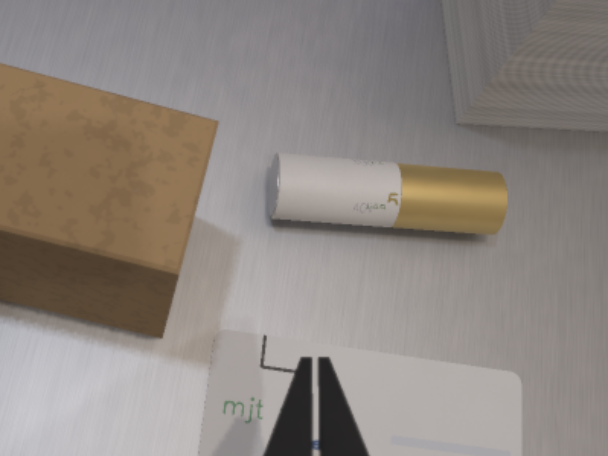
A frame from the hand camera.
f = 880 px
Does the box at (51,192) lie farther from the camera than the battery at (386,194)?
No
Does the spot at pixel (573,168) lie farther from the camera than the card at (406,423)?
Yes
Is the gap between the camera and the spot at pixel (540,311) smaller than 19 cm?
No
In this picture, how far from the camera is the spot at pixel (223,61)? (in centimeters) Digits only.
26.4
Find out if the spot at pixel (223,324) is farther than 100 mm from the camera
Yes
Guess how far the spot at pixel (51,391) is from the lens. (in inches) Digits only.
8.7
